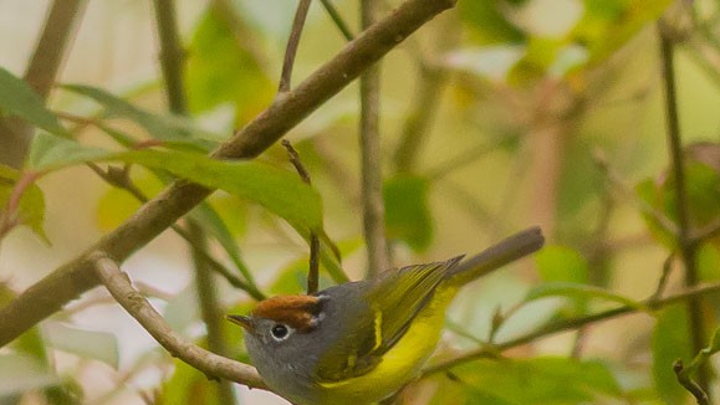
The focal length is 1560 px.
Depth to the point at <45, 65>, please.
That's 49.0 centimeters.
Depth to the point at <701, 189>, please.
That's 53.6 centimeters.
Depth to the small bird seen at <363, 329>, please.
That's 50.3 centimeters.
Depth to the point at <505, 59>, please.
That's 59.8 centimeters.
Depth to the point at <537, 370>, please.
That's 50.6 centimeters.
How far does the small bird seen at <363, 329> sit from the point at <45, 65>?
My estimate is 13.1 centimeters.
